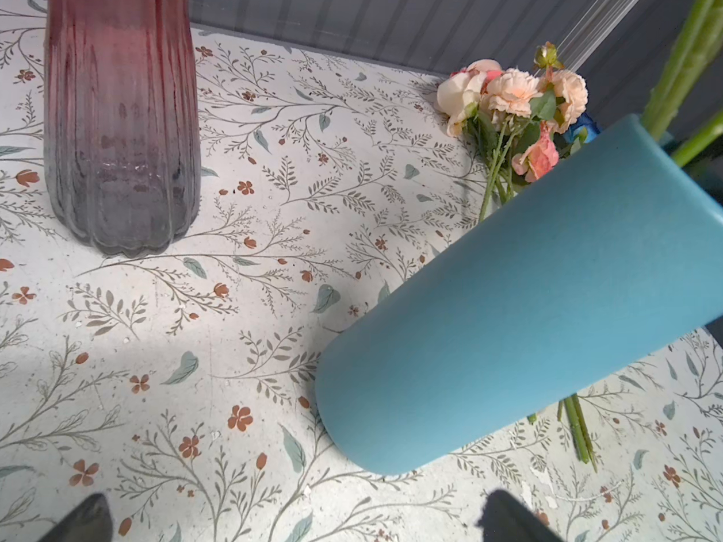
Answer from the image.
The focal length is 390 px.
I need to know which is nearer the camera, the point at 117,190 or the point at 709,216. point at 709,216
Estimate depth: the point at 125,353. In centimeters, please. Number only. 22.7
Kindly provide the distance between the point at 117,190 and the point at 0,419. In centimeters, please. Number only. 13.6
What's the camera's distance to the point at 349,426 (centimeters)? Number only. 23.2
